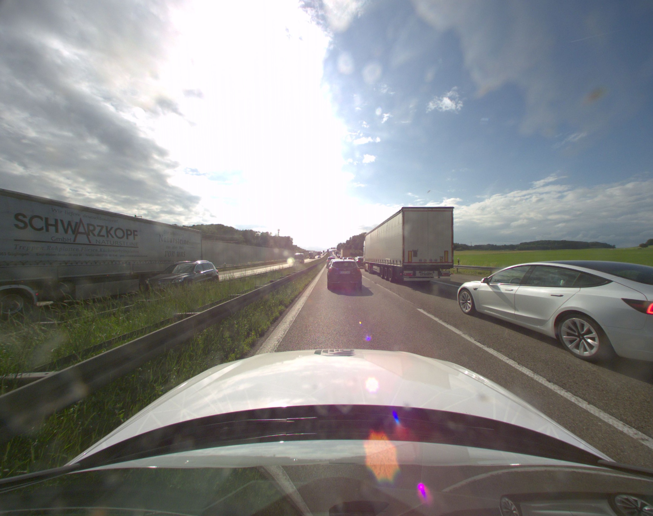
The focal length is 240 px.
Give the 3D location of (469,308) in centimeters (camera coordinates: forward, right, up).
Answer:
(632, 359, -133)

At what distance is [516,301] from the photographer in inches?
188

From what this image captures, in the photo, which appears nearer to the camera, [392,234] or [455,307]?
[455,307]

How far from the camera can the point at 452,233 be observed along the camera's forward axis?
480 inches

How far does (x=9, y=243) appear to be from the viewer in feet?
25.3

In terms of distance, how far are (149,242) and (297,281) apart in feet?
28.5

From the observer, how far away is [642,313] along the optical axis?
2993 mm

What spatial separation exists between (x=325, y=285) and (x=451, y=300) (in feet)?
22.5

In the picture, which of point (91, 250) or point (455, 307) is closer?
point (455, 307)

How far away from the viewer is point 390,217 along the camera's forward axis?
14.7 m

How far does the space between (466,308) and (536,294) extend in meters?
2.28

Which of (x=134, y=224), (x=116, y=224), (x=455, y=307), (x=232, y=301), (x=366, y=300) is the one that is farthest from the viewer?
(x=134, y=224)

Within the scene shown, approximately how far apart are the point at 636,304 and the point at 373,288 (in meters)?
9.46

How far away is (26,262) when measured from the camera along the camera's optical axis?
26.5 ft

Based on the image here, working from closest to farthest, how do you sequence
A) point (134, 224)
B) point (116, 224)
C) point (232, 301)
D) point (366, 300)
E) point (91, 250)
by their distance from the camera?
point (232, 301)
point (366, 300)
point (91, 250)
point (116, 224)
point (134, 224)

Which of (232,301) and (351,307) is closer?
(232,301)

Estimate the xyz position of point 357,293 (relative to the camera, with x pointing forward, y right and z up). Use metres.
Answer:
(10.35, 1.12, -1.55)

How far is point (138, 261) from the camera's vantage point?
12.8 metres

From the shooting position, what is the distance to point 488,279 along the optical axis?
18.4 ft

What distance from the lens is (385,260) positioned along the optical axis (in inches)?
635

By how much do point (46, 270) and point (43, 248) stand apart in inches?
31.7

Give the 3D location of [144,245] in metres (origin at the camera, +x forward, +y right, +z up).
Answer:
(13.32, -10.16, 0.60)

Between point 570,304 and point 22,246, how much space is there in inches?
570
